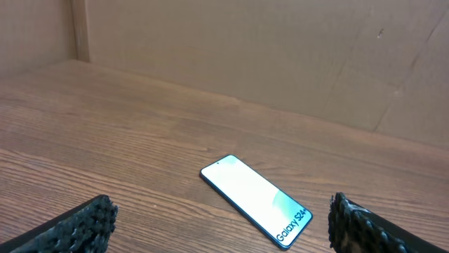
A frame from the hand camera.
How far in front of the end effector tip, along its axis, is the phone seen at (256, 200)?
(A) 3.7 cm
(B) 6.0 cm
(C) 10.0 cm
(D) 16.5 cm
D
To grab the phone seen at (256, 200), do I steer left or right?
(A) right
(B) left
A
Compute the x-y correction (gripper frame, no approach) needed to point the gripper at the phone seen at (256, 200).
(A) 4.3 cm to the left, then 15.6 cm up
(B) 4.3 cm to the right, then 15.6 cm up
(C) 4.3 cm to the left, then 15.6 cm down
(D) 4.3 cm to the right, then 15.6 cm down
D
